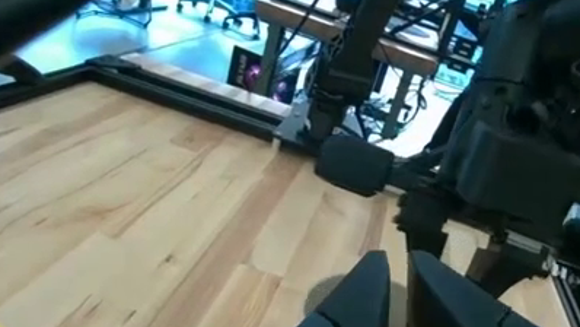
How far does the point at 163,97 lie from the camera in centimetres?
79.2

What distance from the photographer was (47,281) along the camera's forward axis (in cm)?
40.6

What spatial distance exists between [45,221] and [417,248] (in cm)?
36.7

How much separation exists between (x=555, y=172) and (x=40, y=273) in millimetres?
396

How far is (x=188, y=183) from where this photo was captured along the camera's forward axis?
593 millimetres

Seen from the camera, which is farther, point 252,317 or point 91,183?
point 91,183

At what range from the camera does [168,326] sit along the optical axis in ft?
1.272

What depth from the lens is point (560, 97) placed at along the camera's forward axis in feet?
0.701

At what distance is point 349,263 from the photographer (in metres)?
0.514

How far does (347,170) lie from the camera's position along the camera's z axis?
0.267m

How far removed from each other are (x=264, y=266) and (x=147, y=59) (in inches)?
23.50

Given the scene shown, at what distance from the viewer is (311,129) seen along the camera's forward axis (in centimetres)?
74.6

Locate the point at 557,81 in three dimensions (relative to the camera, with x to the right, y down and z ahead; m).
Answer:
(0.128, -0.040, 0.213)

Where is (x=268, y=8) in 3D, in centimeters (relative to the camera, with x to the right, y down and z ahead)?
(-7.8, -64.3, 203.7)

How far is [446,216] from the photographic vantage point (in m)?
0.254

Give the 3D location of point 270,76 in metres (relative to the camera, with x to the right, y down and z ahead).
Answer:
(-0.081, -0.402, 2.269)

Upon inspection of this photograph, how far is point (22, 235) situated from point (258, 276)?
21.0cm

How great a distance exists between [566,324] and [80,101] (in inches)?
28.01

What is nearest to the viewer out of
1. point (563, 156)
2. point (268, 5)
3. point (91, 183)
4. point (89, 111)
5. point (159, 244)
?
point (563, 156)

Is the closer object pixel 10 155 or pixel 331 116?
pixel 10 155

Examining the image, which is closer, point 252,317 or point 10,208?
point 252,317

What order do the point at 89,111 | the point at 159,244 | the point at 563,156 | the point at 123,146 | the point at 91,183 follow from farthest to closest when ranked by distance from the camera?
the point at 89,111
the point at 123,146
the point at 91,183
the point at 159,244
the point at 563,156

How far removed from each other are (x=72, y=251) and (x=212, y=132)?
33.1 cm
